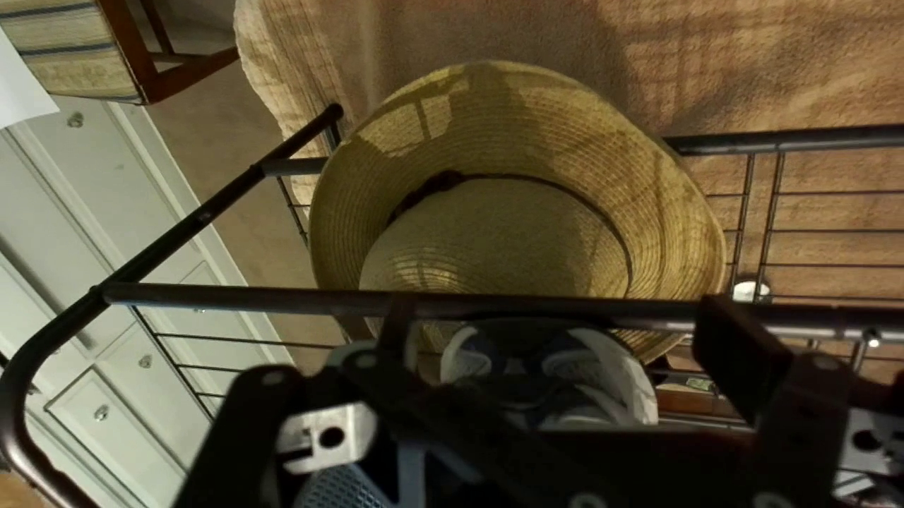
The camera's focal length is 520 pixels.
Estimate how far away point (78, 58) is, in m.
1.053
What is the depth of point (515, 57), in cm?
47.7
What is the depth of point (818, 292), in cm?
53.7
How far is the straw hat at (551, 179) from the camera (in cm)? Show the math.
Actual span ~ 26.0 cm
Edge pixels: (323, 172), (693, 184)
Span in the image = sqrt((693 - 323)**2 + (184 - 172)**2) = 370 px
Distance from the camera = focal length * actual span / span in the image = 520 * 26.0 / 370 = 36.5 cm
